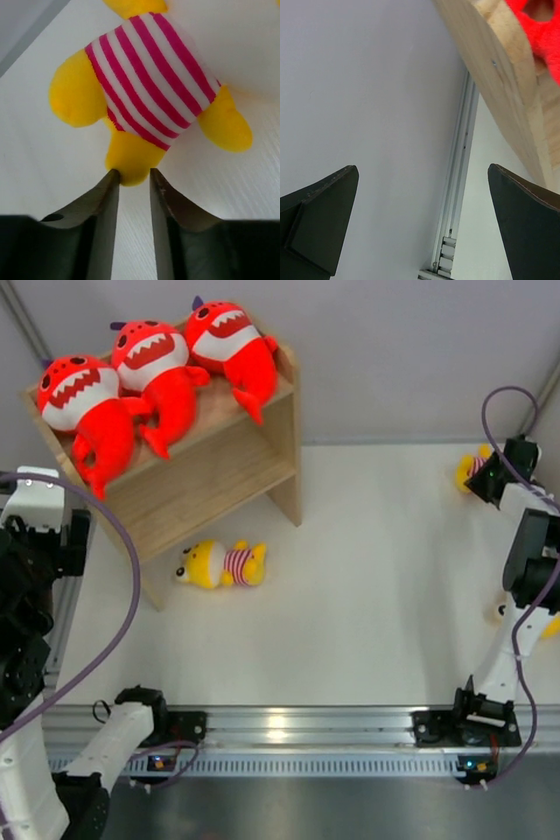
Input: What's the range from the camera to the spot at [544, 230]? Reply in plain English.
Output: The depth is 3.1 in.
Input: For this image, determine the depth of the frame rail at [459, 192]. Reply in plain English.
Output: Roughly 24.6 in.
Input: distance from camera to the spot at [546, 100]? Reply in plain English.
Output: Close to 14.2 in.
